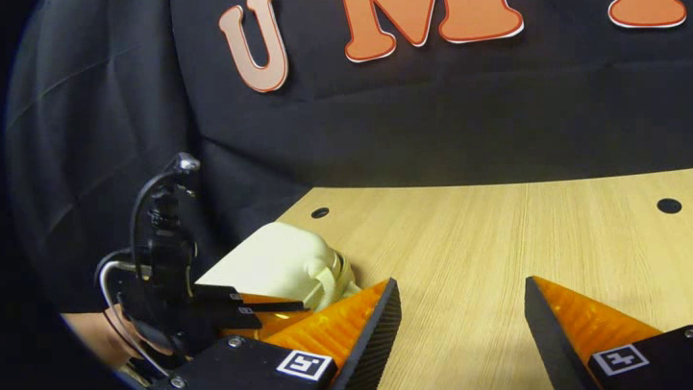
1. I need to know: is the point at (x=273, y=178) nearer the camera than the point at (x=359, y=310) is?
no
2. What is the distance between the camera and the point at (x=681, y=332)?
1.7 in
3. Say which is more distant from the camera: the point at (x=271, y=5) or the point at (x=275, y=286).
the point at (x=271, y=5)
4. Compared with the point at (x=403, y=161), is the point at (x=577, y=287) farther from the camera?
no
